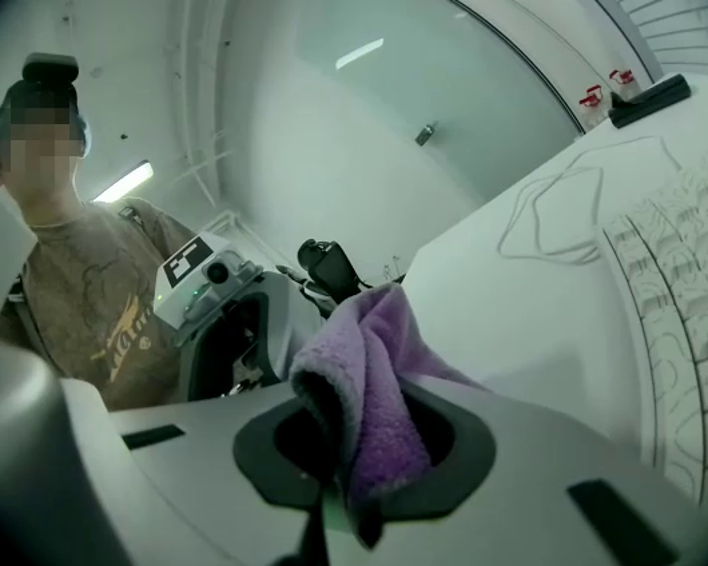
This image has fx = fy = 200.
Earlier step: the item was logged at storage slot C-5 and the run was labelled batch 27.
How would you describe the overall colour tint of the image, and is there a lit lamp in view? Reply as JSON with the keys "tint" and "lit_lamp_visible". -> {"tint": "greenish", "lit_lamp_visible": true}
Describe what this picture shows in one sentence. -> A wide-angle view from a gripper shows a purple cloth held in front of the camera beside a white table, with a person in a brown top and another gripper-like device on the left.
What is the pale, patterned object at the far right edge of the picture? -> It looks like a white keyboard with swirling line patterns on its keys.
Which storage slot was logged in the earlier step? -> Slot C-5
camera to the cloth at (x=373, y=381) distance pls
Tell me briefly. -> Roughly 0.08 m.
